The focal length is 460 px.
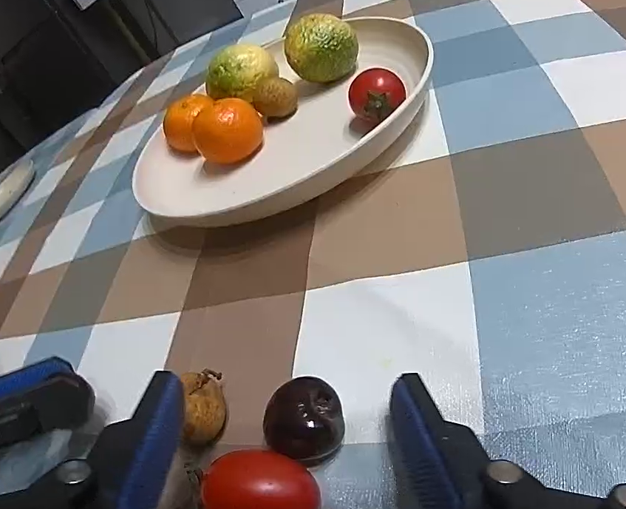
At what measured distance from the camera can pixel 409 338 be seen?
159mm

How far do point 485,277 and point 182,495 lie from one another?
14.1cm

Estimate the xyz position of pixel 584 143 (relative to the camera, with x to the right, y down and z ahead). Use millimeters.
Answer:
(128, -53, 181)

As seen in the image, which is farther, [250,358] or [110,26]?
[110,26]

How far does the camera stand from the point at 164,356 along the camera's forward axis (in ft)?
0.67

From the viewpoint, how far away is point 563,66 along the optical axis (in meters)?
0.22

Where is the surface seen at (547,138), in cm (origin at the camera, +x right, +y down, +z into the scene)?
(11.3, -5.6, 19.3)

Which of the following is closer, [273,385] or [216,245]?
[273,385]

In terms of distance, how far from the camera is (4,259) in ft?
1.29

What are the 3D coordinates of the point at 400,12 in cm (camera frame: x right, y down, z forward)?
(8.2, -21.9, 36.4)

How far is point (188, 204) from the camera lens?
27.3 centimetres

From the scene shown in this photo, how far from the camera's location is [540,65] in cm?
23.2

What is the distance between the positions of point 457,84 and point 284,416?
0.21m

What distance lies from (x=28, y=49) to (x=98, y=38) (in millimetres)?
458

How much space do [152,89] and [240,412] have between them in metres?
0.47

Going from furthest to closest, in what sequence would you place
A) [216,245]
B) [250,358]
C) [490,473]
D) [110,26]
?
1. [110,26]
2. [216,245]
3. [250,358]
4. [490,473]

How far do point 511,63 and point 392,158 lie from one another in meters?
0.11

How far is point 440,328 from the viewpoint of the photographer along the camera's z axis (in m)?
0.16

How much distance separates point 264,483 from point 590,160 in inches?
7.26

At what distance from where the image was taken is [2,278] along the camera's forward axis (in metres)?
0.36

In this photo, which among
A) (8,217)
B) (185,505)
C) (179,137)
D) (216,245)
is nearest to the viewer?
(185,505)

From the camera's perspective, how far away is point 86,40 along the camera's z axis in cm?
202.9
